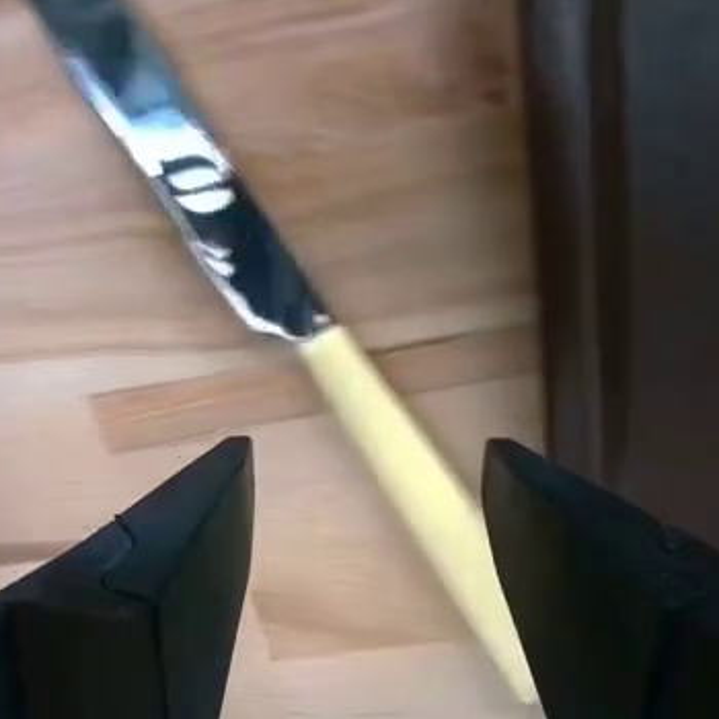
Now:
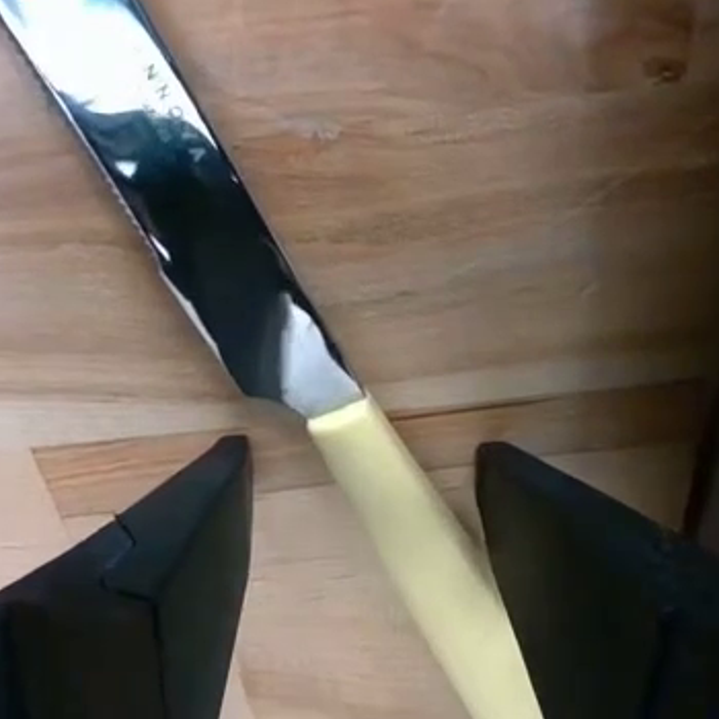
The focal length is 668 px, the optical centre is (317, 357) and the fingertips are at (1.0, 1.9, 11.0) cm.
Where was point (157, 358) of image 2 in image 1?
[184, 317]
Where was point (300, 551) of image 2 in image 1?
[302, 474]
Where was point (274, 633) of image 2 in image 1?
[282, 556]
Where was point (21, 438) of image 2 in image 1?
[82, 387]
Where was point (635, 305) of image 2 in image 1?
[505, 260]
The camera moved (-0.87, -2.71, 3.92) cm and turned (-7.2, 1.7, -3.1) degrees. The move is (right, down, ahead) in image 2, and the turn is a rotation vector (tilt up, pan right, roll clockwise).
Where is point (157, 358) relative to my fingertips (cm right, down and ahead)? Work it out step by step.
Same point in image 1: (184, 317)
Lens distortion: small
Without the rotation = (184, 317) rotated by (7.2, -1.7, 3.1) degrees = (166, 223)
Disparity in y = 223 - 358 = -135 px
Pixels from centre = 223 - 357 = -134 px
Depth = (focal length * move down - pixels from centre * move ahead) / disparity = (668 * (-2.71) - (-134) * 3.92) / (-135) = (-1810.28 - (-525.28)) / (-135) = -1285 / (-135) = 9.5 cm
Right of the camera = (x - centre x) * depth / focal length = (157 - 317) * 9.5 / 668 = -2.3 cm
Down from the camera = (y - centre y) * depth / focal length = (358 - 357) * 9.5 / 668 = 0.0 cm
Offset = (right, down, depth) - fingertips = (-2.3, 0.0, 9.5) - (1.0, 1.9, 11.0) = (-3.3, -1.9, -1.5) cm
Is that point where the fingertips would close? no
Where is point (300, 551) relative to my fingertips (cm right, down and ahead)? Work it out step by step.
Same point in image 1: (302, 474)
Lens distortion: small
Without the rotation = (302, 474) rotated by (7.2, -1.7, 3.1) degrees = (279, 388)
Disparity in y = 388 - 551 = -163 px
Pixels from centre = 388 - 357 = 31 px
Depth = (focal length * move down - pixels from centre * move ahead) / disparity = (668 * (-2.71) - 31 * 3.92) / (-163) = (-1810.28 - 121.52) / (-163) = -1931.8 / (-163) = 11.9 cm
Right of the camera = (x - centre x) * depth / focal length = (300 - 317) * 11.9 / 668 = -0.3 cm
Down from the camera = (y - centre y) * depth / focal length = (551 - 357) * 11.9 / 668 = 3.5 cm
Offset = (right, down, depth) - fingertips = (-0.3, 3.5, 11.9) - (1.0, 1.9, 11.0) = (-1.3, 1.6, 0.9) cm
Is that point where the fingertips would close? maybe
